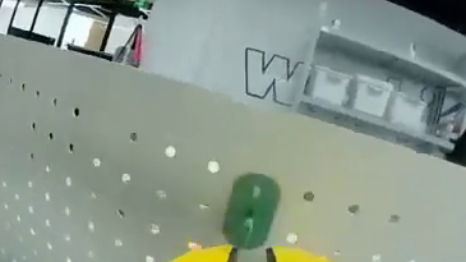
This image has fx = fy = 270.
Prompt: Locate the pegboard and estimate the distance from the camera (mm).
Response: (79, 202), 158 mm

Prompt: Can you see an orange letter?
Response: no

